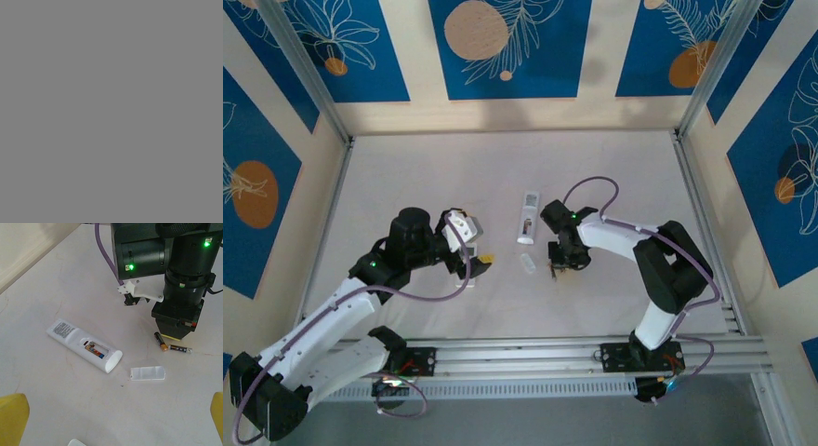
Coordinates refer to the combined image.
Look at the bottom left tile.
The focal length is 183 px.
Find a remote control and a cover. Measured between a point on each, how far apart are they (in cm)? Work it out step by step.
Remote control: at (84, 345), depth ≈ 36.0 cm
Cover: at (148, 373), depth ≈ 32.5 cm
Difference in the image plane ≈ 12.7 cm
Depth difference = 36.0 − 32.5 = 3.5 cm
Distance = √(difference in the image plane² + depth difference²) = √(12.7² + 3.5²) = 13.2 cm
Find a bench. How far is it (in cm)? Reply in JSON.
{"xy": [37, 297], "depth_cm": 50.6}
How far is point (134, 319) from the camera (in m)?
0.404
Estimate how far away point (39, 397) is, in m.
0.332
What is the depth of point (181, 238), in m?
0.198
